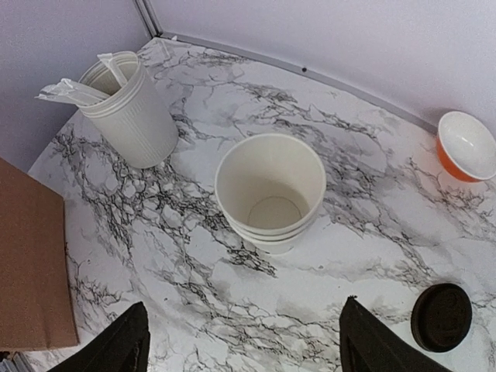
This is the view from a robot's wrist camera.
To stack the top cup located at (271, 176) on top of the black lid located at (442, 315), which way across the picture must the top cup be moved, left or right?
right
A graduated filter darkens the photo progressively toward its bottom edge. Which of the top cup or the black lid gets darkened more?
the black lid
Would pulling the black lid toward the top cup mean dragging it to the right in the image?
no
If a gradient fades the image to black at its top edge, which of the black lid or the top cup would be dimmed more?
the top cup
